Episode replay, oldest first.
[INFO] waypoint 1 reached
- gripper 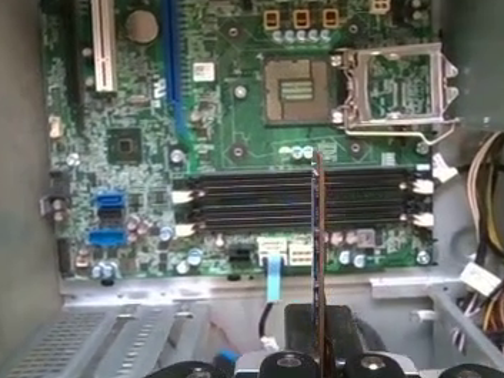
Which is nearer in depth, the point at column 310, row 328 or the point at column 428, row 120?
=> The point at column 310, row 328 is in front.
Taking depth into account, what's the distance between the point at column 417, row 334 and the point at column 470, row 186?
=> They're about 11.0 centimetres apart.
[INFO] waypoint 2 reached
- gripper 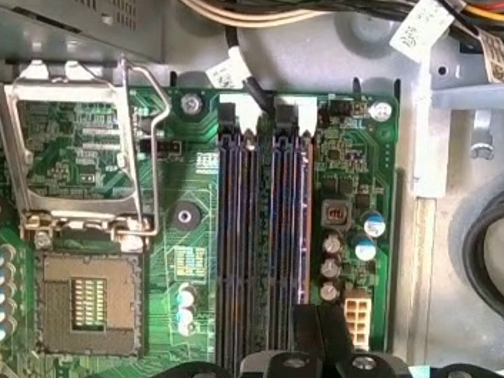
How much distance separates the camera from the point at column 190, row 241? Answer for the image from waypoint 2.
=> The depth is 22.4 centimetres.
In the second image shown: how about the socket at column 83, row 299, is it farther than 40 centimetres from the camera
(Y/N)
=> N
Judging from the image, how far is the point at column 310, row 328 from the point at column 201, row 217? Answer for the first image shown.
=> Somewhere around 21.5 centimetres.
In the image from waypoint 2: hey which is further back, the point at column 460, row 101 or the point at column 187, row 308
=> The point at column 187, row 308 is deeper.
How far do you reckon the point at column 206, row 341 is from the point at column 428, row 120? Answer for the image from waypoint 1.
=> Roughly 19.3 centimetres in a straight line.
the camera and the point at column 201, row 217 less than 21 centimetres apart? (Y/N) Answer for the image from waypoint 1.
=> N
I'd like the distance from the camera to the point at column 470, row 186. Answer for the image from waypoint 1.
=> Around 36.3 centimetres.
